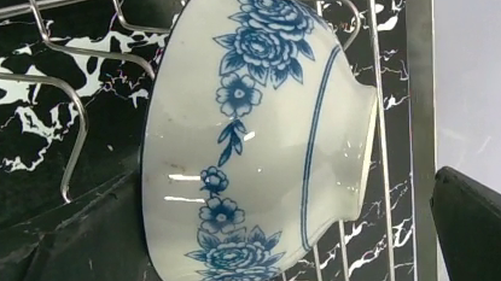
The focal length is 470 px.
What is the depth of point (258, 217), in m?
0.122
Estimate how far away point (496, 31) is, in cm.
32.6
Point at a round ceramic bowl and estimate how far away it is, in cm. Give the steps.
Pixel: (260, 140)
Edges: (146, 123), (370, 153)
Size in the image = √((370 − 146)² + (153 − 123)²) = 226 px
Real size ≈ 6.0 cm
Distance = focal length × real size / size in the image = 470 × 6.0 / 226 = 12.5 cm
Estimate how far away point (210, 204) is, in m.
0.120
